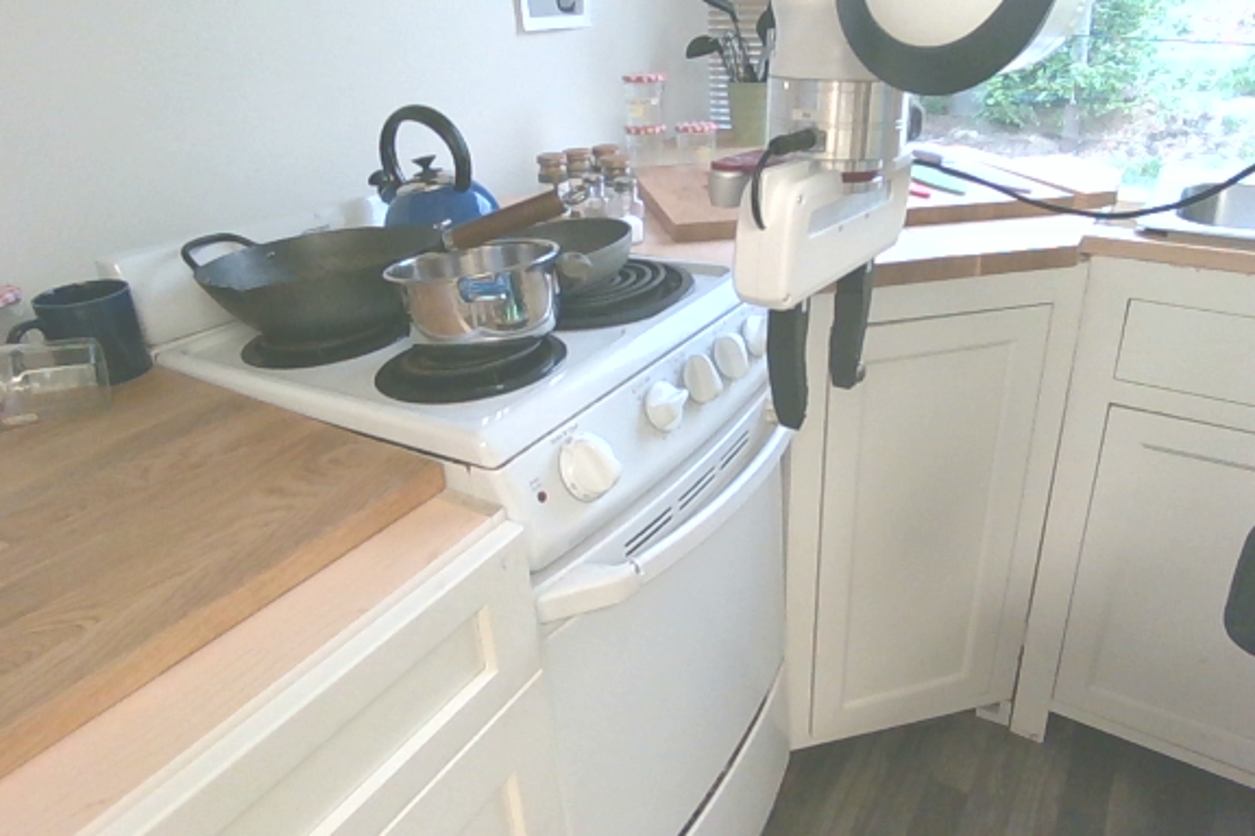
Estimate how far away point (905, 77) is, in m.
0.41
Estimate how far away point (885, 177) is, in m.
0.60
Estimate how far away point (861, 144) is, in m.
0.52
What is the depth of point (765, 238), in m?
0.50
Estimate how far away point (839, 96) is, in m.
0.51
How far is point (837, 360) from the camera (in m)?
0.65
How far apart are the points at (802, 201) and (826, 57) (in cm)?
8.6
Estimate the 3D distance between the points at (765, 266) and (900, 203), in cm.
18.5
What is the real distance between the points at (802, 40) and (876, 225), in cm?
15.0
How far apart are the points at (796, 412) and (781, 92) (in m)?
0.21
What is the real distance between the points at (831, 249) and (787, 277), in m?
0.06
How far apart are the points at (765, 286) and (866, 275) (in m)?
0.15
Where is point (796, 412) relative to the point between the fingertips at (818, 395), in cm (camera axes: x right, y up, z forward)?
-2.3, -1.0, -4.3
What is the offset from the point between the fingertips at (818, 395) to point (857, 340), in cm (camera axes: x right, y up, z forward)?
3.1, 4.0, 1.3
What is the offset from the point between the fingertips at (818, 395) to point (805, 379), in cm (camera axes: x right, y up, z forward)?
-1.9, 1.3, -5.2
